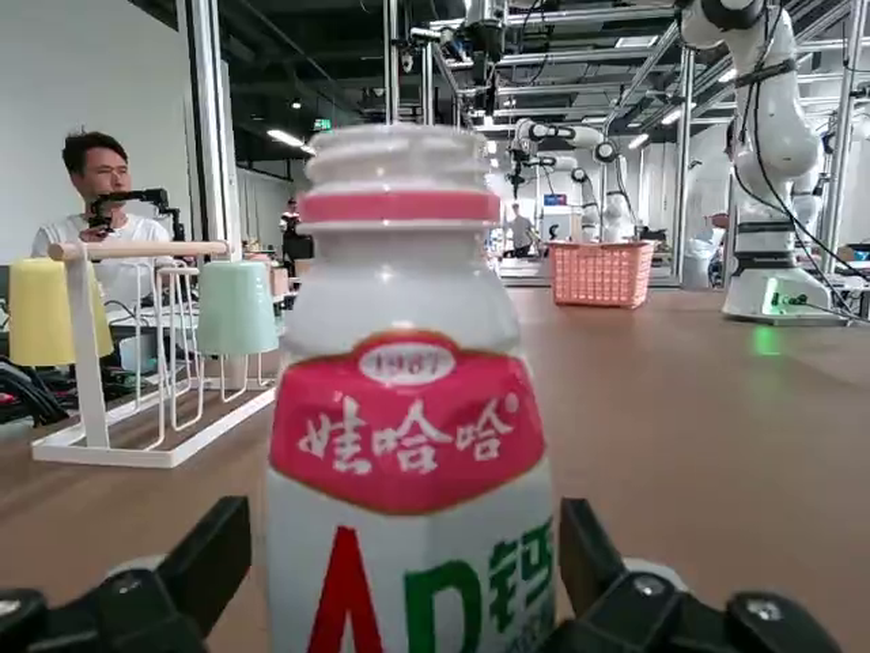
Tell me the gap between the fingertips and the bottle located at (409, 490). 7.5 cm
